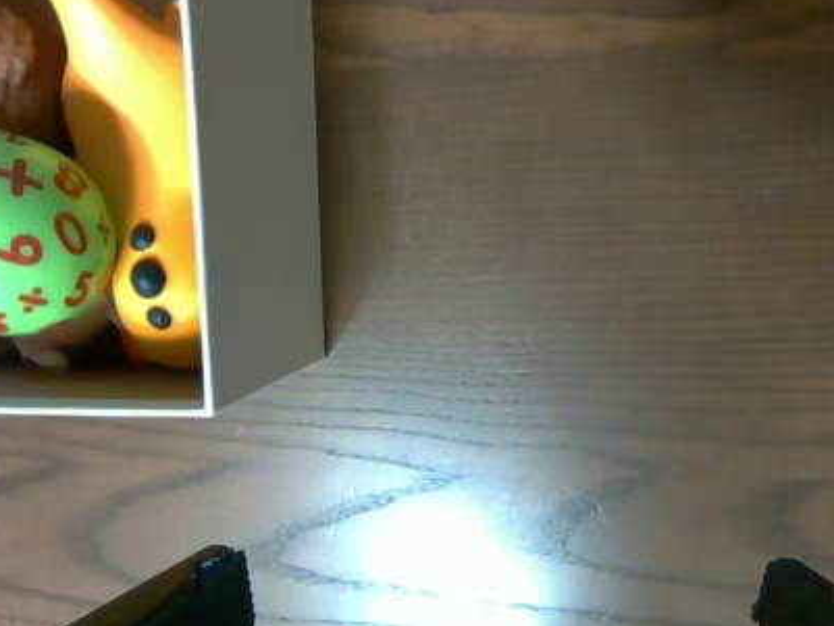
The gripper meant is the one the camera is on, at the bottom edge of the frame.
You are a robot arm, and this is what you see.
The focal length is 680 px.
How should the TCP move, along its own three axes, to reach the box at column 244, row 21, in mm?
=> left 85, up 81, forward 175
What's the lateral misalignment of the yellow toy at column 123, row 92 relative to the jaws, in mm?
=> left 132
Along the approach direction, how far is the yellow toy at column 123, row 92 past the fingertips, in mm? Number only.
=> 177
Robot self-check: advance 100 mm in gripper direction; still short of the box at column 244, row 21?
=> yes
